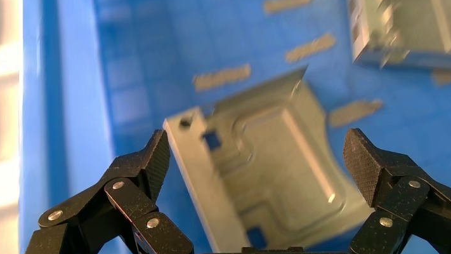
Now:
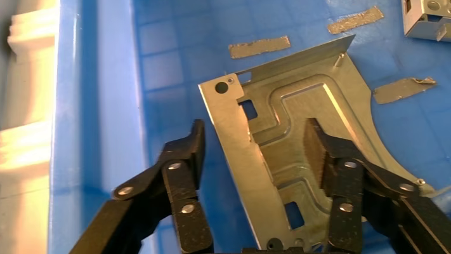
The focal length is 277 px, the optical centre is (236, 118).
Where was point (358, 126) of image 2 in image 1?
[316, 148]
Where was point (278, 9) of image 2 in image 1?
[238, 39]
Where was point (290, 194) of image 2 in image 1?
[254, 218]
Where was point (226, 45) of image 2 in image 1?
[191, 77]
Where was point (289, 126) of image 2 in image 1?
[251, 153]
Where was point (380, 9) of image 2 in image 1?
[331, 36]
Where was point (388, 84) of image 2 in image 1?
[341, 108]
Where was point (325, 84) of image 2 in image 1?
[284, 110]
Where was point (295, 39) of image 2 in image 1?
[256, 66]
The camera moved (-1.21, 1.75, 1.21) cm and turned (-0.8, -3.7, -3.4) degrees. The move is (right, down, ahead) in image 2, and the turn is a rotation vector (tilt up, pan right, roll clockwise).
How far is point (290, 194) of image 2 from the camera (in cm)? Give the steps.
Same point in image 1: (254, 218)
Lens distortion: small
With the camera's turn undone = (254, 218) rotated by (0.8, 3.7, 3.4) degrees = (266, 216)
Shift in x = 266 - 290 = -24 px
Pixels from centre = 266 - 236 = 30 px
Depth = (focal length * move right - pixels from centre * move ahead) / shift = (277 * (-1.21) - 30 * 1.21) / (-24) = (-335.17 - 36.3) / (-24) = -371.47 / (-24) = 15.5 cm
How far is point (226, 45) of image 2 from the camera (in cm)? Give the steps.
Same point in image 1: (191, 77)
Lens distortion: small
With the camera's turn undone = (191, 77) rotated by (0.8, 3.7, 3.4) degrees = (212, 71)
Shift in y = 71 - 45 = 26 px
Pixels from centre = 71 - 118 = -47 px
Depth = (focal length * move down - pixels from centre * move ahead) / shift = (277 * 1.75 - (-47) * 1.21) / 26 = (484.75 - (-56.87)) / 26 = 541.62 / 26 = 20.8 cm
